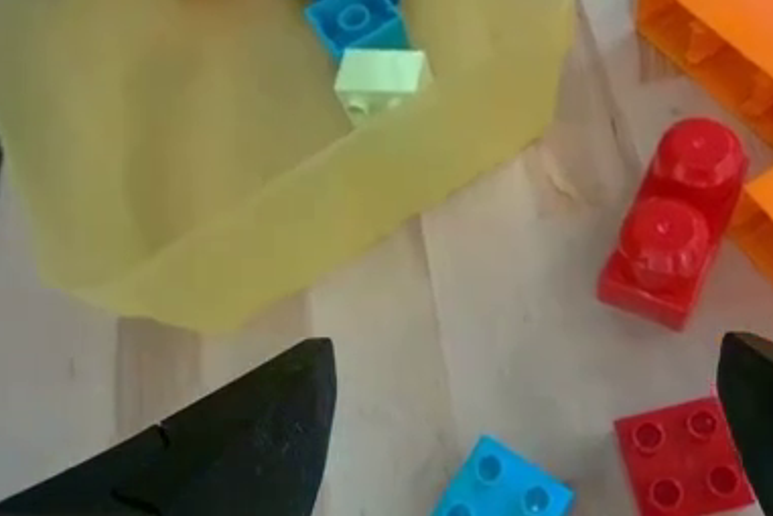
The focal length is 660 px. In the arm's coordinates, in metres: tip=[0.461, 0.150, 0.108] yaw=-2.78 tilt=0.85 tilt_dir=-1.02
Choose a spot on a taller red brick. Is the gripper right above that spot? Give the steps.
Taller red brick: at (668, 224)
Spot straight below the gripper: (588, 478)
Gap right in the image ~ 0.031 m
Gap up in the image ~ 0.067 m
Image right, in the arm's axes = (cos(yaw), sin(yaw)) = (cos(-2.78), sin(-2.78)) = (-0.935, -0.354)
Image up, in the arm's axes = (-sin(yaw), cos(yaw)) = (0.354, -0.935)
Move = gap right * image right + gap up * image up = 0.031 * (-0.935, -0.354) + 0.067 * (0.354, -0.935) = (-0.005, -0.074) m
New position = tip + move = (0.461, 0.150) + (-0.005, -0.074) = (0.456, 0.076) m
Distance to move = sqrt((-0.005)**2 + (-0.074)**2) = 0.074 m
Lined up (within 0.02 m)? 0.074 >= 0.02, so no
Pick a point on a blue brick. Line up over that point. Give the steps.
Blue brick: at (500, 506)
Spot straight below the gripper: (588, 478)
Gap right in the image ~ -0.024 m
Gap up in the image ~ -0.010 m
Image right, in the arm's axes = (cos(yaw), sin(yaw)) = (cos(-2.78), sin(-2.78)) = (-0.935, -0.354)
Image up, in the arm's axes = (-sin(yaw), cos(yaw)) = (0.354, -0.935)
Move = gap right * image right + gap up * image up = -0.024 * (-0.935, -0.354) + (-0.010) * (0.354, -0.935) = (0.019, 0.018) m
New position = tip + move = (0.461, 0.150) + (0.019, 0.018) = (0.480, 0.168) m
Distance to move = sqrt(0.019**2 + 0.018**2) = 0.026 m
Lined up already (within 0.02 m)? 0.026 >= 0.02, so no
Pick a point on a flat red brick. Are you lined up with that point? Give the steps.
Flat red brick: at (684, 462)
Spot straight below the gripper: (588, 478)
Gap right in the image ~ 0.028 m
Gap up in the image ~ 0.000 m
Image right, in the arm's axes = (cos(yaw), sin(yaw)) = (cos(-2.78), sin(-2.78)) = (-0.935, -0.354)
Image up, in the arm's axes = (-sin(yaw), cos(yaw)) = (0.354, -0.935)
Move = gap right * image right + gap up * image up = 0.028 * (-0.935, -0.354) + 0.000 * (0.354, -0.935) = (-0.026, -0.010) m
New position = tip + move = (0.461, 0.150) + (-0.026, -0.010) = (0.435, 0.140) m
Distance to move = sqrt((-0.026)**2 + (-0.010)**2) = 0.028 m
Lined up (within 0.02 m)? 0.028 >= 0.02, so no
